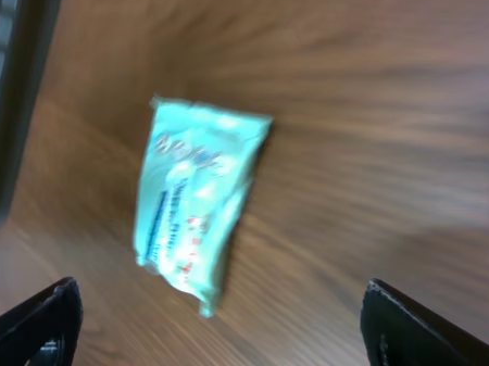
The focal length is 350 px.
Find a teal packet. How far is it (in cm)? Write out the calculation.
Position in the image: (207, 138)
Opposite edges: (162, 275), (213, 106)
Size in pixels = √((213 − 162)² + (275 − 106)²) = 177 px
Real size ≈ 11.2 cm
Depth = focal length × real size / size in pixels = 350 × 11.2 / 177 = 22.1 cm
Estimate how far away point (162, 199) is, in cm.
22.3
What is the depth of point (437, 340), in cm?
6.3
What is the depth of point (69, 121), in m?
0.367
